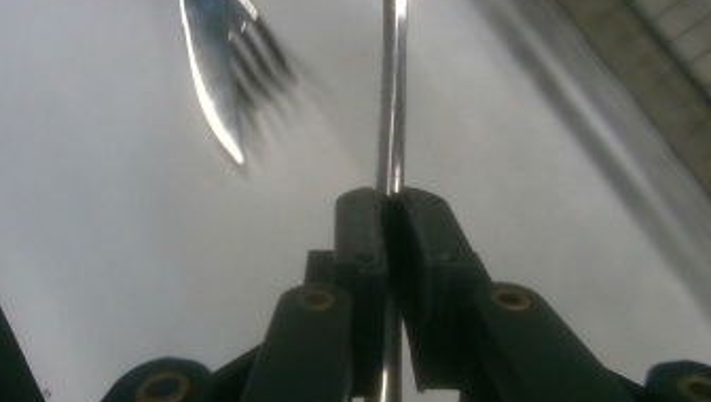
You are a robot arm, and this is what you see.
sensor-to-surface at x=709, y=218 distance:
16 cm
spatial distance the surface at x=585, y=58 to the surface at x=28, y=102:
21 cm
the surface at x=593, y=62 distance from viewpoint:
17 cm
real distance the surface at x=41, y=250 to the surface at x=709, y=218:
24 cm
sensor-to-surface at x=466, y=159 distance:
17 cm
